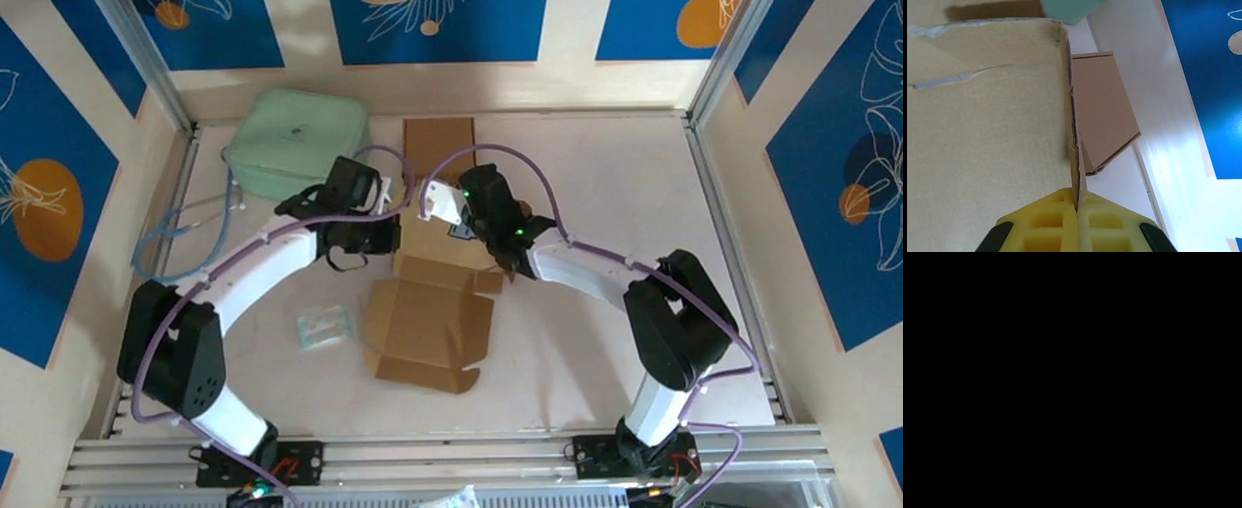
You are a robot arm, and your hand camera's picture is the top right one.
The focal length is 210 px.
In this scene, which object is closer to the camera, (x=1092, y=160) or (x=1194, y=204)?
(x=1092, y=160)

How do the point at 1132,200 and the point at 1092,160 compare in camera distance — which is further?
the point at 1132,200

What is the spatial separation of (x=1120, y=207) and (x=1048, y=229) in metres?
0.027

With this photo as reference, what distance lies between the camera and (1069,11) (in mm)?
326

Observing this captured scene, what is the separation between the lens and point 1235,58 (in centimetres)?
32.4

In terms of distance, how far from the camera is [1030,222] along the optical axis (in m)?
0.066

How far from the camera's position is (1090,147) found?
0.263m

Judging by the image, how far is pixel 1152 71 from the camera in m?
0.407

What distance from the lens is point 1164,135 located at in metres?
0.430

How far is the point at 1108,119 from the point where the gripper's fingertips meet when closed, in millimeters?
219

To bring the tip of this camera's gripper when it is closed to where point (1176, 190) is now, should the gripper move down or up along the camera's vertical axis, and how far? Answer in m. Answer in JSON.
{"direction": "down", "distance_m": 0.108}

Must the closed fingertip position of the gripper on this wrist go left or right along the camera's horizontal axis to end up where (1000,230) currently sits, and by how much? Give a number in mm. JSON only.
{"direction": "left", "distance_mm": 23}

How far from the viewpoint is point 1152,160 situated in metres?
0.463

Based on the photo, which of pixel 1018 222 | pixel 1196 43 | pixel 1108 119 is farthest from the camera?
pixel 1196 43

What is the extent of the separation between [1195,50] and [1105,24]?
7.32 inches

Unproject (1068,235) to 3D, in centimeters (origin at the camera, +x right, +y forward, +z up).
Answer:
(-0.1, 5.8, -3.1)

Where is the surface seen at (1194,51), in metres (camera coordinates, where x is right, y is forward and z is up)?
(0.210, 0.355, 0.129)

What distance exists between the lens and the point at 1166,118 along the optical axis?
0.418 m

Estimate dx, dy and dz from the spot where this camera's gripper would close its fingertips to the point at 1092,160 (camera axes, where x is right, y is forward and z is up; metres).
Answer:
(0.023, 0.166, -0.010)

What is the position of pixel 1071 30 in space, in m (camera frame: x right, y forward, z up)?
(-0.002, 0.370, 0.171)

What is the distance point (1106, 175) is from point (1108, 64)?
0.188m

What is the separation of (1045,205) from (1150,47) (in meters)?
0.401

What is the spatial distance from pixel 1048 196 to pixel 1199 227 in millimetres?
495

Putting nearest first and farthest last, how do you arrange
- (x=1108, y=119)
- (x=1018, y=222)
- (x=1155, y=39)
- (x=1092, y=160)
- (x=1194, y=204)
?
1. (x=1018, y=222)
2. (x=1092, y=160)
3. (x=1108, y=119)
4. (x=1155, y=39)
5. (x=1194, y=204)

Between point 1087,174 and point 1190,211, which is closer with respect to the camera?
point 1087,174

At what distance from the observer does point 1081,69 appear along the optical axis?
282mm

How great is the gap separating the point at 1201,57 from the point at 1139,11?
0.465 feet
